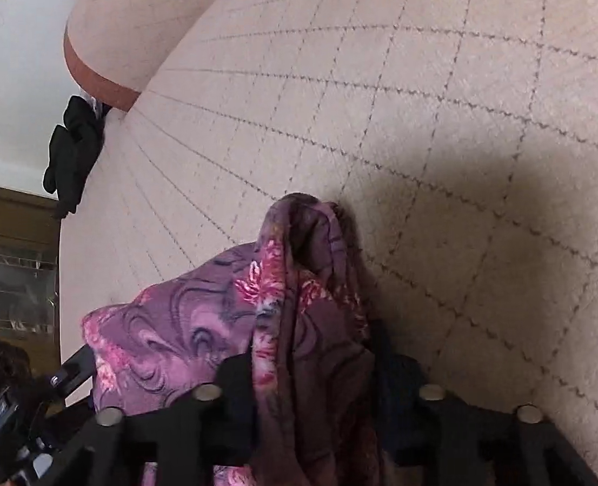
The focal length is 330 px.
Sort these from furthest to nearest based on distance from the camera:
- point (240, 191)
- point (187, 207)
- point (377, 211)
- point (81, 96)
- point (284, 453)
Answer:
1. point (81, 96)
2. point (187, 207)
3. point (240, 191)
4. point (377, 211)
5. point (284, 453)

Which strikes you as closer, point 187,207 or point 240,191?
point 240,191

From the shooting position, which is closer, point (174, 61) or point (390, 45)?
point (390, 45)

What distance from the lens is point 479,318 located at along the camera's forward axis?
0.307 feet

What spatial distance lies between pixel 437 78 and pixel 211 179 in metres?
0.161

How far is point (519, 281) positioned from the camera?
86 millimetres

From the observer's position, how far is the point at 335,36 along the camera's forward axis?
0.161 m

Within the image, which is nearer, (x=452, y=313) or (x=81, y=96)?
(x=452, y=313)

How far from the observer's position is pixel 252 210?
184 millimetres

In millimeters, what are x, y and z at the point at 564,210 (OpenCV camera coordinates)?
(81, -10, 77)

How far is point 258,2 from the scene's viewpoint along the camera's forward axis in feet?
0.787

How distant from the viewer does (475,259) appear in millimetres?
98

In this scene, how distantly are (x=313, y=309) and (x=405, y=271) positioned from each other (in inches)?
1.54

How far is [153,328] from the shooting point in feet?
0.425

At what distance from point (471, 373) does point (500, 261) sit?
1.49 inches

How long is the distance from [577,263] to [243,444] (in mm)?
104

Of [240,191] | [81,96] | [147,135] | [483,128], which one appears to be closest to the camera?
[483,128]

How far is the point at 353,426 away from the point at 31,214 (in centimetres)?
140.1

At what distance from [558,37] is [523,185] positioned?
65 millimetres

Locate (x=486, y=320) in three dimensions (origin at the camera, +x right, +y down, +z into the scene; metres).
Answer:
(0.060, 0.025, 0.092)

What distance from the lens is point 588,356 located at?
0.213 ft

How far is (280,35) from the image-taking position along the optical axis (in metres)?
0.200

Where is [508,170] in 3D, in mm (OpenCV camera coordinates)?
(70, -24, 93)
